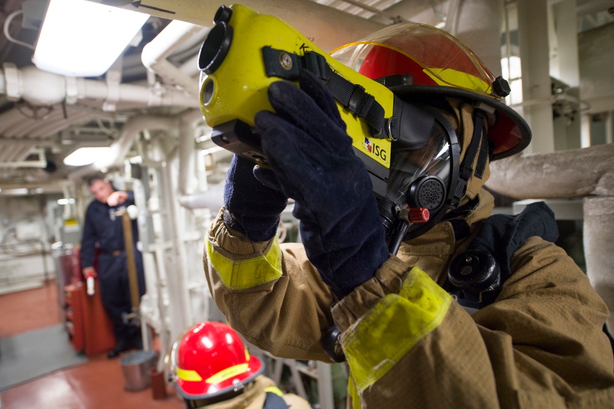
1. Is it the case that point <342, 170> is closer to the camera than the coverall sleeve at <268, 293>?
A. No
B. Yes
B
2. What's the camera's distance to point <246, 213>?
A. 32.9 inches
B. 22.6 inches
B
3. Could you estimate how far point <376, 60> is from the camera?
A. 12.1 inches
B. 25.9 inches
B
